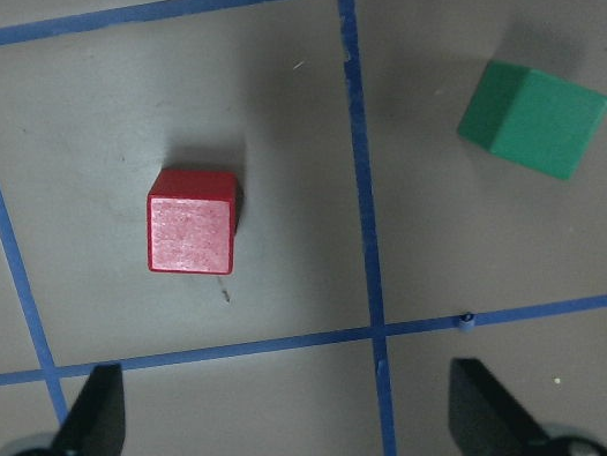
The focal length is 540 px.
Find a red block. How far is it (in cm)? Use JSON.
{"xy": [189, 202], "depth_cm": 29.8}
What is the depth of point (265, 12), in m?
0.312
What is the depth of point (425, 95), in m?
0.327
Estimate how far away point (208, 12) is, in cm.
31.2
